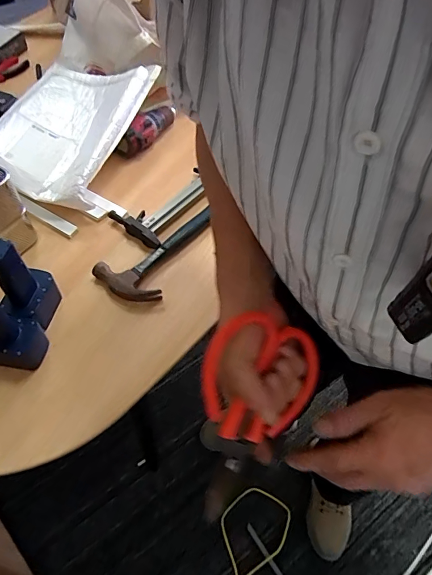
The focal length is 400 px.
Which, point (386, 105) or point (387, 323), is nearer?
point (386, 105)

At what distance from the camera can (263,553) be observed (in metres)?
1.060

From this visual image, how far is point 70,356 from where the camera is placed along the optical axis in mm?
545

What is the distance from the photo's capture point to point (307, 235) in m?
0.273

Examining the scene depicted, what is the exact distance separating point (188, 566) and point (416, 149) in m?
1.175

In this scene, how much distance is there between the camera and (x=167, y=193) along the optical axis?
2.373 feet

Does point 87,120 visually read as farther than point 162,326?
Yes

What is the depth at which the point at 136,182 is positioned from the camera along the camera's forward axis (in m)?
0.727

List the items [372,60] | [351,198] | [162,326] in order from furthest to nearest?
[162,326]
[351,198]
[372,60]

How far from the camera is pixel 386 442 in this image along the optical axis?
0.344m

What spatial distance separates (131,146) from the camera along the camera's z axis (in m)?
0.735

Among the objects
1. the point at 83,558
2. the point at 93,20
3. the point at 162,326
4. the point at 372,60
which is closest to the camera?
the point at 372,60

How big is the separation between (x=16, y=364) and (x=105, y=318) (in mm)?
130

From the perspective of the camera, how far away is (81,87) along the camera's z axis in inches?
29.71

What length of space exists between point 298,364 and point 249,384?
0.192 ft

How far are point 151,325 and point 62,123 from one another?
16.53 inches

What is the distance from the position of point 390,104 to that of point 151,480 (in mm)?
1194

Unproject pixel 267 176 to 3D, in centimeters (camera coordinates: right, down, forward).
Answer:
(3.3, -7.3, 26.5)

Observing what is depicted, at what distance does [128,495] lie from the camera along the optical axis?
1.140 m

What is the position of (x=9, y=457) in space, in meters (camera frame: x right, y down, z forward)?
(-0.243, 0.201, 0.473)

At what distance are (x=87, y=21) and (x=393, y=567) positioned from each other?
4.781 ft

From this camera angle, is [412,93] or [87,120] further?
[87,120]

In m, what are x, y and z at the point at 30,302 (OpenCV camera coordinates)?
(-0.245, 0.020, 0.523)
